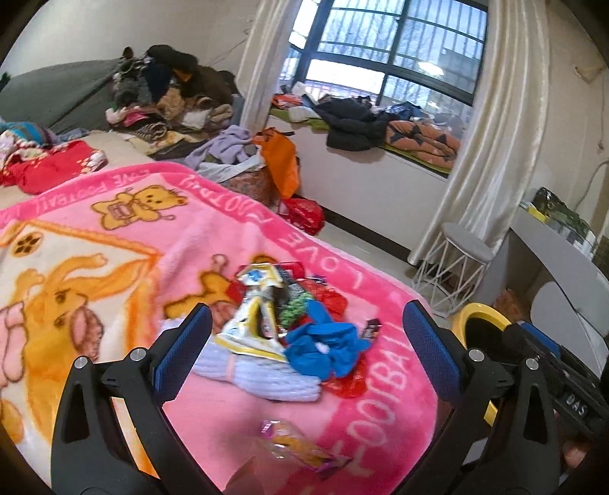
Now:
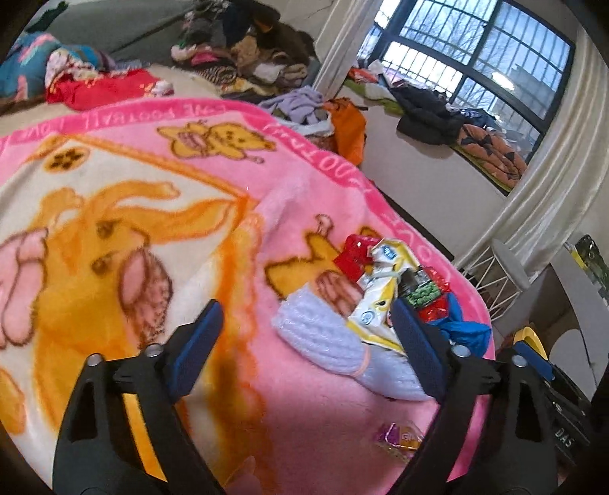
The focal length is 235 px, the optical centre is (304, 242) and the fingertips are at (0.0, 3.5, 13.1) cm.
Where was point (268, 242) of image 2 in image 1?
[166, 287]
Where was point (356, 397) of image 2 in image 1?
[236, 399]
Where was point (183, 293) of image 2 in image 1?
[108, 332]
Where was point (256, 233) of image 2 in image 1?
[153, 282]
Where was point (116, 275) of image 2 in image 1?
[69, 327]
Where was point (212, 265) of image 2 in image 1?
[124, 310]
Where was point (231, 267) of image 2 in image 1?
[135, 310]
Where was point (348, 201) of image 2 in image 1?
[244, 236]
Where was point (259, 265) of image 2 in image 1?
[158, 305]
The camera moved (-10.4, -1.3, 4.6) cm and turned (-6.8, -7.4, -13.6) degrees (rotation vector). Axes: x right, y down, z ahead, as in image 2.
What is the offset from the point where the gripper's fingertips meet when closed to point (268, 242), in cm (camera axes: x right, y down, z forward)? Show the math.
Match in image 1: (166, 287)
Lens distortion: too large to triangulate
Depth ≈ 22.2 cm
Right of the camera = (x − centre x) × depth / focal length = (268 − 304) × 22.2 / 235 = -3.4 cm
Down from the camera = (y − centre y) × depth / focal length = (242 − 242) × 22.2 / 235 = 0.0 cm
From the fingertips = (right, down, depth) − fingertips = (-3.4, 0.0, 22.2) − (0.0, 3.5, 13.1) = (-3.4, -3.5, 9.1) cm
Would closing now pinch that exact spot? no
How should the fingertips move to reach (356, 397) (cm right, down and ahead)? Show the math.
Match in image 1: (236, 399)
Lens distortion: too large to triangulate
Depth ≈ 14.4 cm
Right of the camera ≈ 3.9 cm
Down from the camera ≈ 11.6 cm
From the fingertips = (right, down, depth) − fingertips = (3.9, 11.6, 14.4) − (0.0, 3.5, 13.1) = (3.9, 8.1, 1.3) cm
Would closing now pinch that exact spot? no
